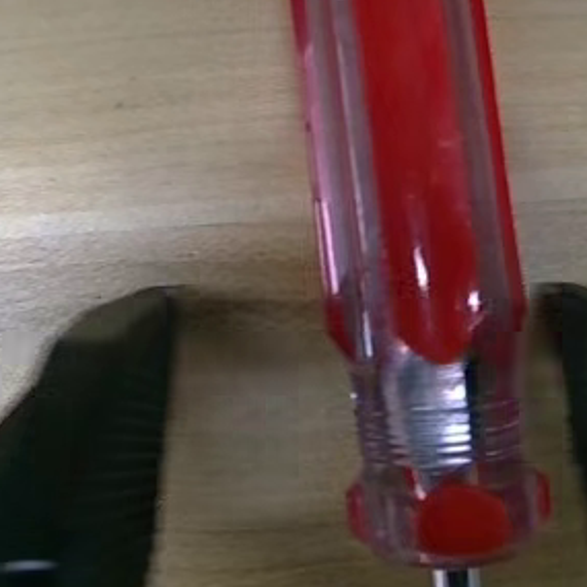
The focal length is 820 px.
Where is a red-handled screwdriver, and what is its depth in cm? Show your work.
Pixel: (406, 155)
Opposite edges: (323, 275), (518, 253)
Apparent span = sqrt((518 - 323)^2 + (275 - 253)^2) = 196 px
Actual span ≈ 2.2 cm
Depth = focal length * actual span / apparent span = 820 * 2.2 / 196 = 9.2 cm
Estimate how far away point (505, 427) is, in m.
0.09
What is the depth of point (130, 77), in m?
0.11
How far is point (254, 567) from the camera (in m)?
0.10
